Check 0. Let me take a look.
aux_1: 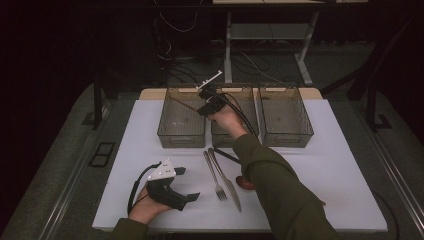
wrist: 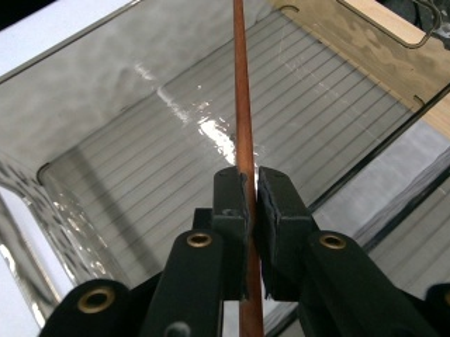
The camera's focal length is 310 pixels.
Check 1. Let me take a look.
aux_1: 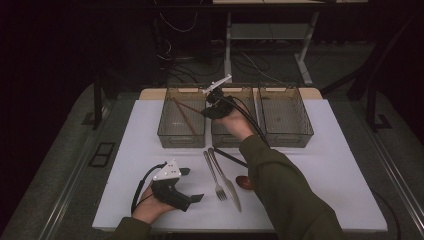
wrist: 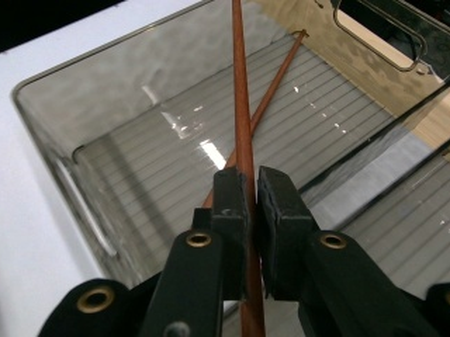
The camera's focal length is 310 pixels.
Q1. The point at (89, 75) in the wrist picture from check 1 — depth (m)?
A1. Approx. 0.208m

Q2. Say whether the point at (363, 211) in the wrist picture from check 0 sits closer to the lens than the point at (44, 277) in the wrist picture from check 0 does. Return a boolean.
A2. False

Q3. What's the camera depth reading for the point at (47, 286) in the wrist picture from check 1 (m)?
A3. Approx. 0.200m

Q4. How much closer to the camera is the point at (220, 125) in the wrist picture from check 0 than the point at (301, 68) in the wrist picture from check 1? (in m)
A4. 0.063m

